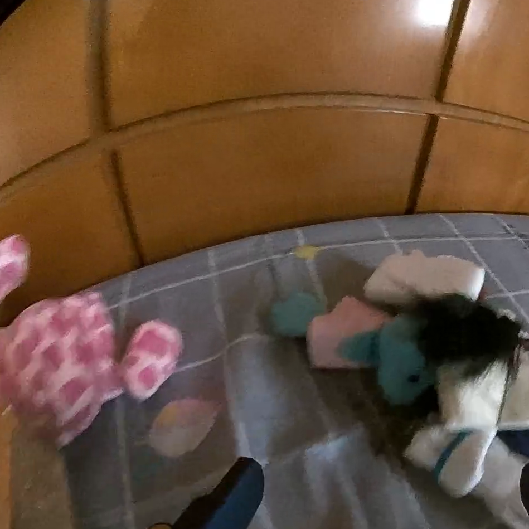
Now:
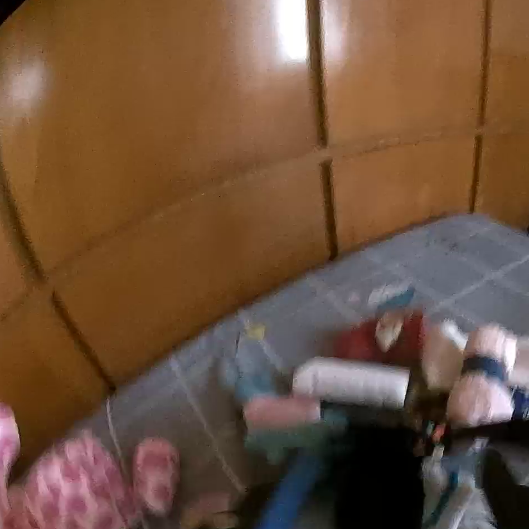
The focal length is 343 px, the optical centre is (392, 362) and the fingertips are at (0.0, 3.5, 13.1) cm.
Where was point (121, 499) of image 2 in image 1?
[103, 370]
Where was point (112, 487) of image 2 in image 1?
[98, 354]
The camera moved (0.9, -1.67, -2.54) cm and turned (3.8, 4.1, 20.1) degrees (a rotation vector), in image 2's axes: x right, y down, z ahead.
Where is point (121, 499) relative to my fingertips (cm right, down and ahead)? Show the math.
Match in image 1: (103, 370)
Lens distortion: too large to triangulate
Depth by eye ≈ 19.7 cm
Right of the camera ≈ -22.0 cm
Down from the camera ≈ 11.1 cm
Offset = (right, down, depth) - fingertips = (-22.0, 11.1, 19.7) - (0.0, 3.5, 13.1) = (-22.0, 7.6, 6.6) cm
Between the fingers? no
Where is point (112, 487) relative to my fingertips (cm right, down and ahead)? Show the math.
Match in image 1: (98, 354)
Lens distortion: too large to triangulate
Depth by eye ≈ 19.6 cm
Right of the camera ≈ -22.8 cm
Down from the camera ≈ 10.2 cm
Offset = (right, down, depth) - fingertips = (-22.8, 10.2, 19.6) - (0.0, 3.5, 13.1) = (-22.8, 6.7, 6.5) cm
Between the fingers? no
